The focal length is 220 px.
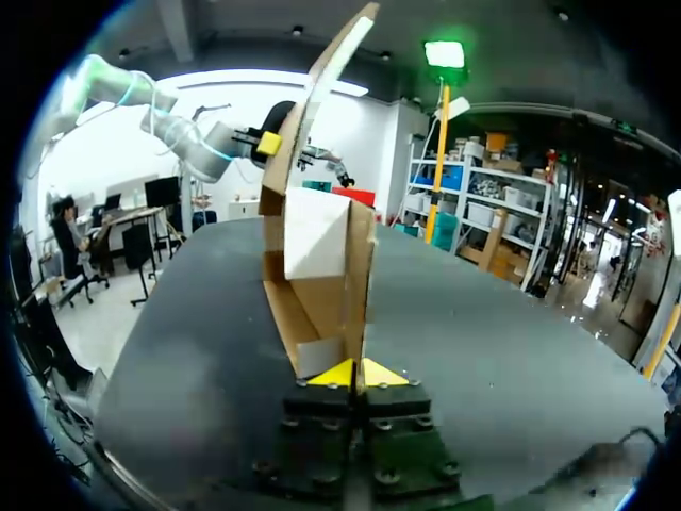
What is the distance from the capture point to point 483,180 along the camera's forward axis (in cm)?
235.5

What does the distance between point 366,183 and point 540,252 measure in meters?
2.85

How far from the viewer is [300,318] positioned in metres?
0.24

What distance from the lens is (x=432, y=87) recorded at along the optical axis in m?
2.43

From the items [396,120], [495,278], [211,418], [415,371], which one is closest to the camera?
[211,418]

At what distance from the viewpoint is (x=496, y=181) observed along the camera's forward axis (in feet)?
7.34

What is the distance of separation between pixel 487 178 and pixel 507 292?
2.67 m

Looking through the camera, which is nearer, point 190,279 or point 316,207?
point 316,207

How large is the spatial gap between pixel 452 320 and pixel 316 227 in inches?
9.22

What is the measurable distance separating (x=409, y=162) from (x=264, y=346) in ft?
13.04

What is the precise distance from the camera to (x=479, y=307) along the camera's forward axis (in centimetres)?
31.8

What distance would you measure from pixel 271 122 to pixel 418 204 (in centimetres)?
333.9

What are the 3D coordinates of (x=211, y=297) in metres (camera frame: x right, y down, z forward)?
(-0.192, 0.032, 0.249)

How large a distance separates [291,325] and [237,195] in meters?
3.16

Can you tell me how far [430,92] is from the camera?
2.56 metres

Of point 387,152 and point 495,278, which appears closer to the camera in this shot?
point 495,278

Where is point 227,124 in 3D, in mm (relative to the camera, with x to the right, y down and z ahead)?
(-287, -332, 352)

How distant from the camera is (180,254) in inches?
14.28

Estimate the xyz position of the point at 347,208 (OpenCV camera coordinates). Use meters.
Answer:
(-0.005, -0.037, 0.124)

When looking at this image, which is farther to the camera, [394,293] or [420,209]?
[420,209]

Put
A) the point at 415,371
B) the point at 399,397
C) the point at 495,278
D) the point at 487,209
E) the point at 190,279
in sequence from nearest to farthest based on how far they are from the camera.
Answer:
the point at 399,397
the point at 415,371
the point at 190,279
the point at 495,278
the point at 487,209

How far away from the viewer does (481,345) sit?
227 millimetres

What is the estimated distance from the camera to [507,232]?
212.3 centimetres
